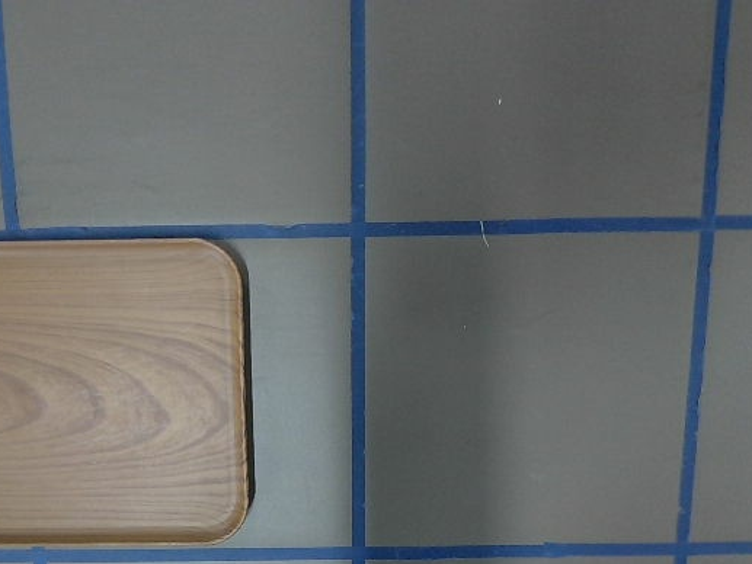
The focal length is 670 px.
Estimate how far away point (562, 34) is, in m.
0.45
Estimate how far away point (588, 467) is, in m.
0.49
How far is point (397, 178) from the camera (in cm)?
46.5
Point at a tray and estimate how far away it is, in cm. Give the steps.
Location: (41, 391)
Endpoints: (43, 244), (45, 543)
Size in pixels = √((45 − 43)² + (543 − 244)²) = 299 px
Physical size ≈ 22.5 cm
Depth = focal length × physical size / size in pixels = 670 × 22.5 / 299 = 50.4 cm
